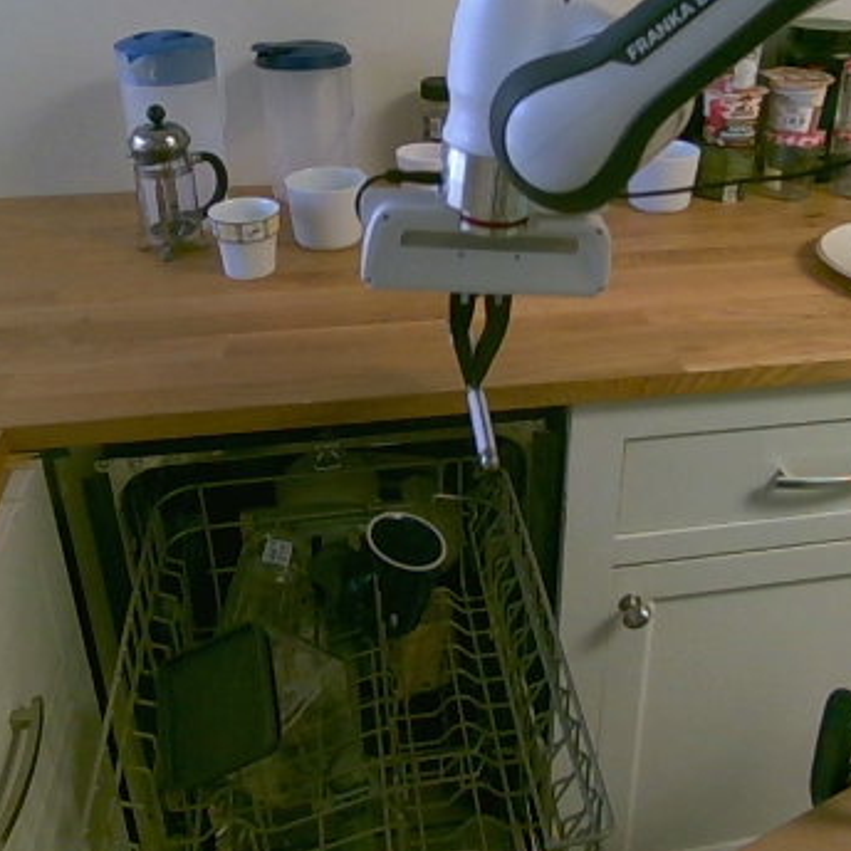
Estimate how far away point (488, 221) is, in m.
0.758
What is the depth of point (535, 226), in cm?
76.8
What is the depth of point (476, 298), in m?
0.810
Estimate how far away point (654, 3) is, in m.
0.560
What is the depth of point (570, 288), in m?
0.802
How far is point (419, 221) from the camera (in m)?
0.767
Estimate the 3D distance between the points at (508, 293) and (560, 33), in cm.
22.0
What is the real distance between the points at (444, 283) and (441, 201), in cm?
6.8
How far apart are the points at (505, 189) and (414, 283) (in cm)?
11.5
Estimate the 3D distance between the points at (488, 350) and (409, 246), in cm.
12.1
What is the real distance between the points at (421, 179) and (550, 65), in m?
0.195
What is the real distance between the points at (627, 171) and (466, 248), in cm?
20.7
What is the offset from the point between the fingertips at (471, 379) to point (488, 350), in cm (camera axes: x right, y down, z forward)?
1.4, -2.7, -2.6
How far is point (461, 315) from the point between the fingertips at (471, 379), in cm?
7.2
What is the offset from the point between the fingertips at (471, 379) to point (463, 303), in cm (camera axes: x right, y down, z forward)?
-0.7, -6.7, -4.9
